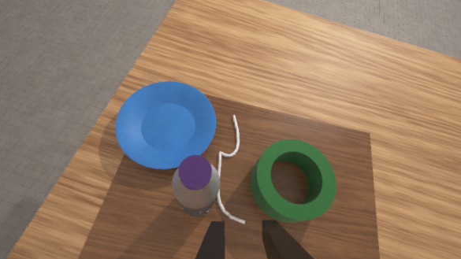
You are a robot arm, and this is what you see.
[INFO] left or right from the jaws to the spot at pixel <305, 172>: right
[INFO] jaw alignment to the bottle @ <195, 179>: left by 4 cm / up by 1 cm
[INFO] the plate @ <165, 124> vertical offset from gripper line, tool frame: up by 5 cm
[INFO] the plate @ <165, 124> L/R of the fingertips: left
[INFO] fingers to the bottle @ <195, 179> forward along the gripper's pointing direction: 8 cm
